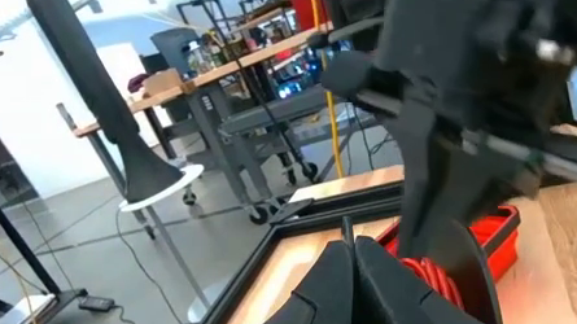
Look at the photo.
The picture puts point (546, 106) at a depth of 7.2 inches.
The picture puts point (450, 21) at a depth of 6.0 inches.
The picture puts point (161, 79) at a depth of 100.2 inches.
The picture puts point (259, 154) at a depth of 107.1 inches.
